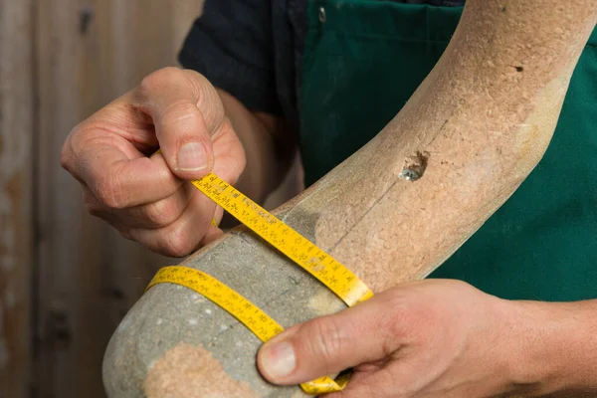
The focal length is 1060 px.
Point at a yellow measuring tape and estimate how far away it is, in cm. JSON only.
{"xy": [283, 245], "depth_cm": 53.3}
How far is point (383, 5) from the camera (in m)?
0.682
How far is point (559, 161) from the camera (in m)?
0.615
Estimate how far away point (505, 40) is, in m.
0.521
